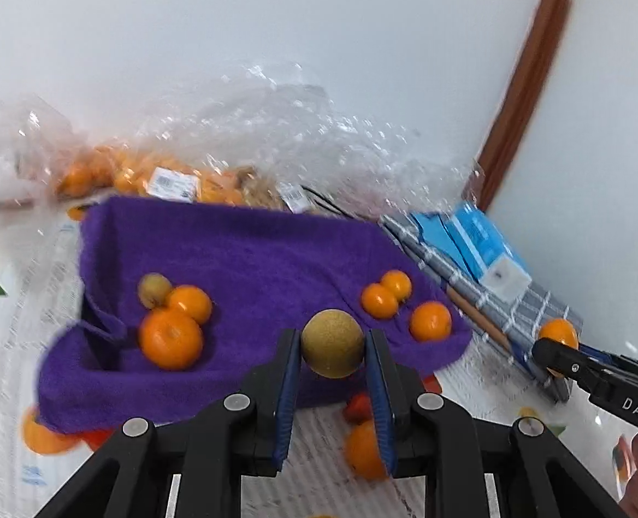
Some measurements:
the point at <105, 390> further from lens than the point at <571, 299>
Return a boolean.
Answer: false
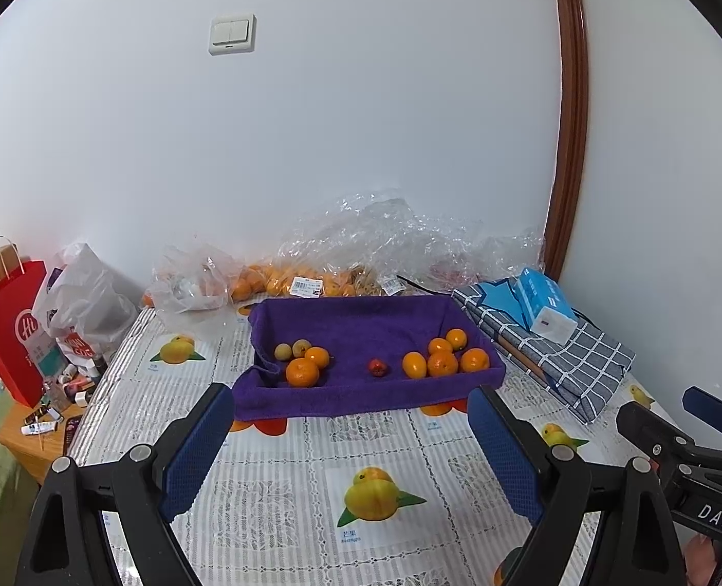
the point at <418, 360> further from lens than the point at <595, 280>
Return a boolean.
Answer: false
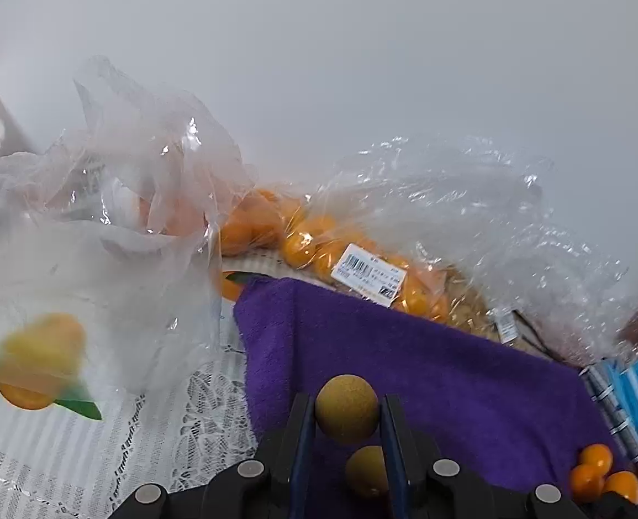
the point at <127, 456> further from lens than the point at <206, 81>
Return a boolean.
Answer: false
